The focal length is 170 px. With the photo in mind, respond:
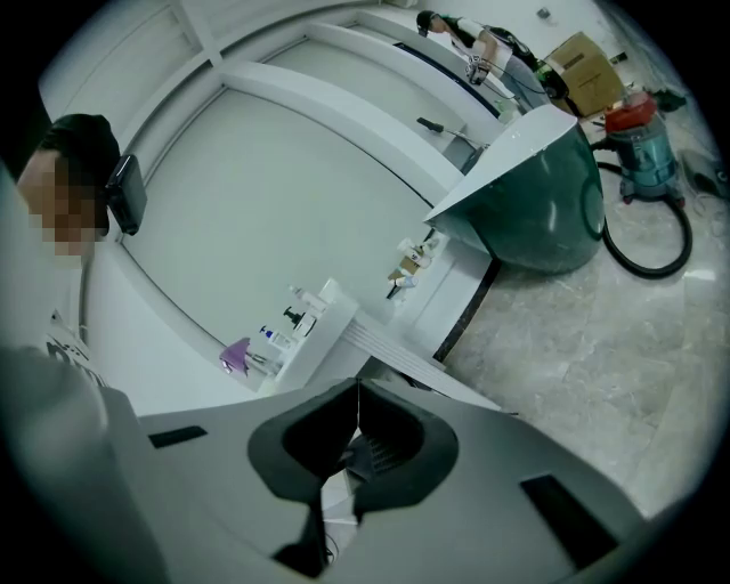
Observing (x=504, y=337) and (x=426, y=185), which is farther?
(x=426, y=185)

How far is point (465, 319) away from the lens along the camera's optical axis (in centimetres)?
93.4

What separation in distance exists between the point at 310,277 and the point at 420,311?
0.63 m

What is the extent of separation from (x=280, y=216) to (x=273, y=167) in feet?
1.07

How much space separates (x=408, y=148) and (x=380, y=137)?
0.17 meters

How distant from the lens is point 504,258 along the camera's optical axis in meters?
0.60

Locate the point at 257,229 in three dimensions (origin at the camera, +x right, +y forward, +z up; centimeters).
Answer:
(-59.7, 85.6, 37.5)

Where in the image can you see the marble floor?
(593, 342)

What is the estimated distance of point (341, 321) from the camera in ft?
1.03

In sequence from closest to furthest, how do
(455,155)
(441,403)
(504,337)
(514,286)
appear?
1. (441,403)
2. (504,337)
3. (514,286)
4. (455,155)

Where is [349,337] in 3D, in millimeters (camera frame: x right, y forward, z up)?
(-27, 354, -87)

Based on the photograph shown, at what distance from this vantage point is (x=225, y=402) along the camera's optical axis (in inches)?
30.00

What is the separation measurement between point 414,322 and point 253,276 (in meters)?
0.93

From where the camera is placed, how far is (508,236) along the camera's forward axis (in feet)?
1.44

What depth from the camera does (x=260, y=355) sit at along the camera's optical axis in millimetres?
952

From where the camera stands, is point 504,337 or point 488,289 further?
point 488,289

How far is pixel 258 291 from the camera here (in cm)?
90.6

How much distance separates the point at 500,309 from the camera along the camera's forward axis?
0.80m
